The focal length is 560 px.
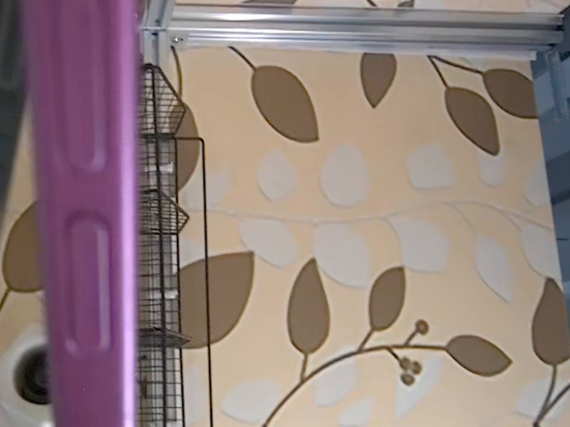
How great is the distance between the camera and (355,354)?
72.8 centimetres

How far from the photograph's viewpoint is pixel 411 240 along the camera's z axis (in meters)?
0.798

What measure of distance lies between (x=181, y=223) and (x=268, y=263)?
0.118m

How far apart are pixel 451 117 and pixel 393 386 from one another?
347mm

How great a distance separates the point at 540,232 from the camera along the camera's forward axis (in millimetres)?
868

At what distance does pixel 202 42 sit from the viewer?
2.503ft

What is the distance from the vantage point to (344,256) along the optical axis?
758 mm

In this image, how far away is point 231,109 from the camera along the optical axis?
75.6 centimetres

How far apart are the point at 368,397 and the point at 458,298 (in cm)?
17.1

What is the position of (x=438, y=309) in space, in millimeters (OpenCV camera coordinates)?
(179, 118, 784)

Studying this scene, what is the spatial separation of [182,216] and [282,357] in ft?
0.658

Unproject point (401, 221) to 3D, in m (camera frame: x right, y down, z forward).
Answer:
(0.136, 0.015, 0.800)

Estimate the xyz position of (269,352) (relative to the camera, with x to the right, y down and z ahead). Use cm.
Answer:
(-2.0, 15.8, 68.8)

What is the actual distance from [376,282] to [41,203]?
0.731m

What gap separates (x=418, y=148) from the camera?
83.8 centimetres

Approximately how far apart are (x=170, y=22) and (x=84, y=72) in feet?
2.377

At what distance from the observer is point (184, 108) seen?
731mm

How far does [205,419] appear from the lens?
0.631m
